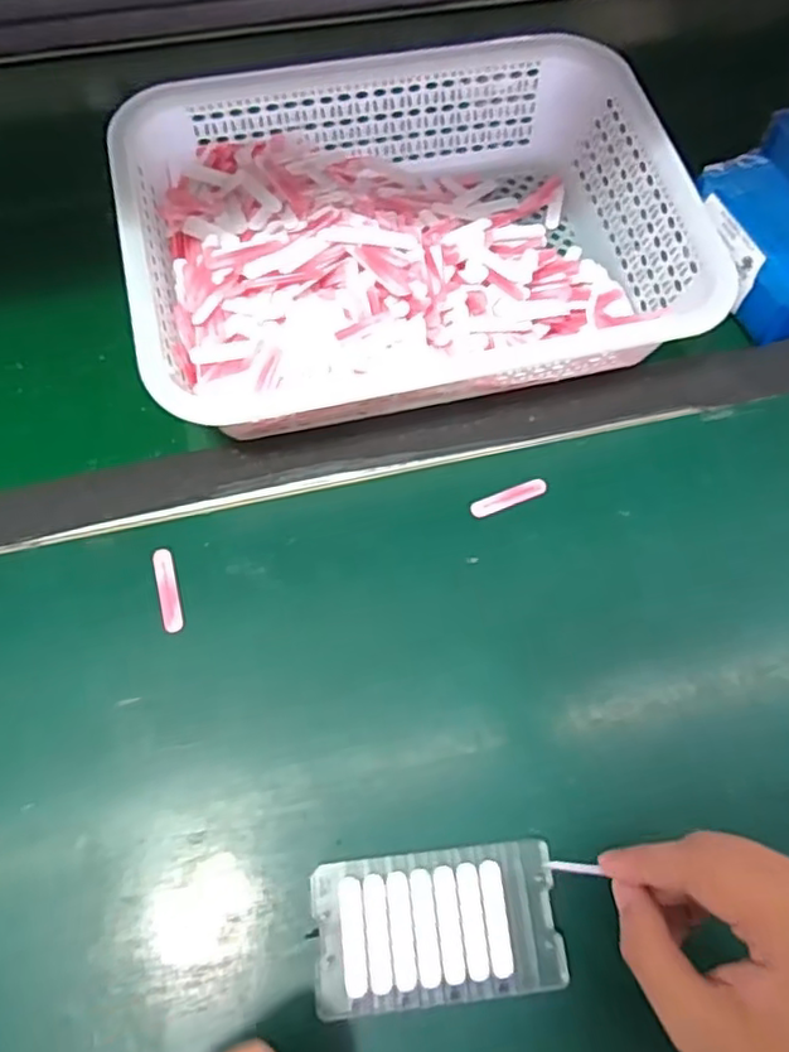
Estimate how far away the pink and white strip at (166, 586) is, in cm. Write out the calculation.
Edge pixels: (161, 548), (175, 634)
Physical size: about 5.1 cm
Size in pixels = sqrt((175 - 161)^2 + (634 - 548)^2) = 87 px
Focal length: about 730 px
Distance = focal length * physical size / size in pixels = 730 * 5.1 / 87 = 42.8 cm
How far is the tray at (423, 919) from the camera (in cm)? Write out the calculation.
Edge pixels: (315, 977), (564, 944)
Physical size: about 12.6 cm
Size in pixels = sqrt((564 - 315)^2 + (977 - 944)^2) = 251 px
Distance = focal length * physical size / size in pixels = 730 * 12.6 / 251 = 36.6 cm
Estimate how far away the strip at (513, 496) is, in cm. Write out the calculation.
Edge pixels: (470, 514), (546, 484)
Physical size: about 5.2 cm
Size in pixels = sqrt((546 - 470)^2 + (514 - 484)^2) = 82 px
Distance = focal length * physical size / size in pixels = 730 * 5.2 / 82 = 46.3 cm
